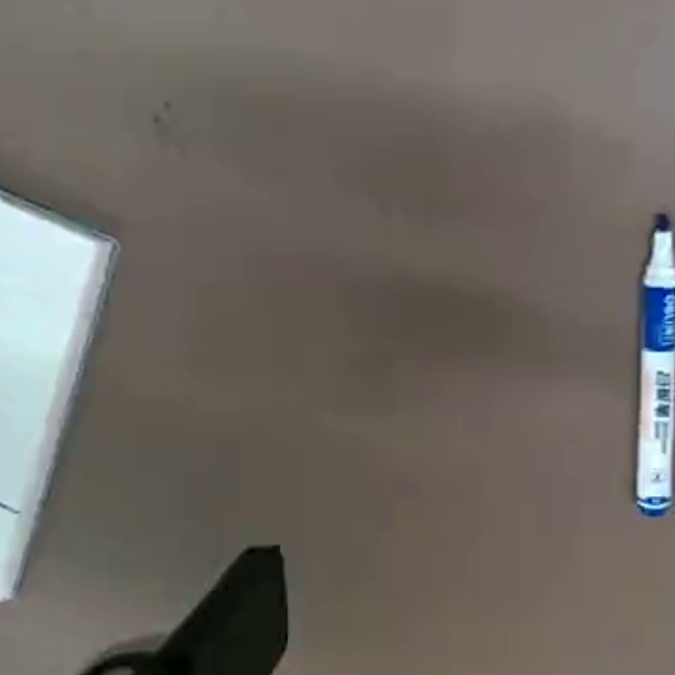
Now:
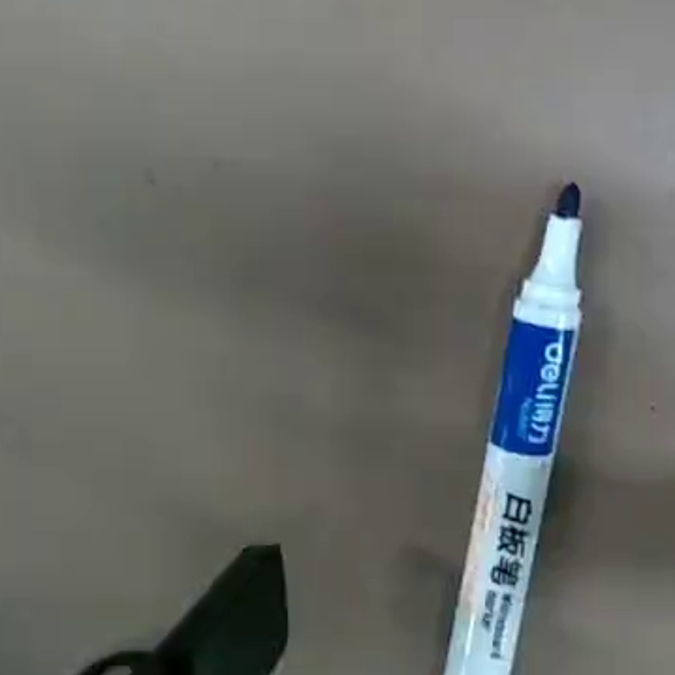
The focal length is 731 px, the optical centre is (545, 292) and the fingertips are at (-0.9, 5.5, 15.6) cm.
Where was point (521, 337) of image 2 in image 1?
[651, 294]
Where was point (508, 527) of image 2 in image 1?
[660, 388]
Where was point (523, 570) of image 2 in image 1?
[670, 410]
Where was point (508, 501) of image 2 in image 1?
[657, 375]
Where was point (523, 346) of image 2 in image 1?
[653, 299]
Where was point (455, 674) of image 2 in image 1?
[646, 462]
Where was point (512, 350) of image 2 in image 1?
[645, 302]
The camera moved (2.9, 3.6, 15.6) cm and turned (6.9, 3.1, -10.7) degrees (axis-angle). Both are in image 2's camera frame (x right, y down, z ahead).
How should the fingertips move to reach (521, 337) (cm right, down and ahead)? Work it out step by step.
Match in image 1: (651, 294)
Lens distortion: small
Without the rotation = (651, 294) rotated by (-6.9, -3.1, 10.7) degrees = (601, 398)
Shift in x = 601 - 521 = 80 px
Pixels from centre = 601 - 545 = 56 px
Depth = (focal length * move right - pixels from centre * move ahead) / shift = (731 * 2.9 - 56 * 15.6) / 80 = (2119.9 - 873.6) / 80 = 1246.3 / 80 = 15.6 cm
Right of the camera = (x - centre x) * depth / focal length = (521 - 545) * 15.6 / 731 = -0.5 cm
Down from the camera = (y - centre y) * depth / focal length = (337 - 292) * 15.6 / 731 = 1.0 cm
From the fingertips = (right, down, depth) - fingertips = (-0.5, 1.0, 15.6) - (-0.9, 5.5, 15.6) = (0.4, -4.5, 0.0) cm
If I closed now, would that point be between the fingertips? no
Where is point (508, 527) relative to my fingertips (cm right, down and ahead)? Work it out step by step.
Match in image 1: (660, 388)
Lens distortion: small
Without the rotation = (660, 388) rotated by (-6.9, -3.1, 10.7) degrees = (594, 495)
Shift in x = 594 - 508 = 86 px
Pixels from centre = 594 - 545 = 49 px
Depth = (focal length * move right - pixels from centre * move ahead) / shift = (731 * 2.9 - 49 * 15.6) / 86 = (2119.9 - 764.4) / 86 = 1355.5 / 86 = 15.8 cm
Right of the camera = (x - centre x) * depth / focal length = (508 - 545) * 15.8 / 731 = -0.8 cm
Down from the camera = (y - centre y) * depth / focal length = (527 - 292) * 15.8 / 731 = 5.1 cm
From the fingertips = (right, down, depth) - fingertips = (-0.8, 5.1, 15.8) - (-0.9, 5.5, 15.6) = (0.1, -0.4, 0.2) cm
If I closed now, would that point be between the fingertips? yes
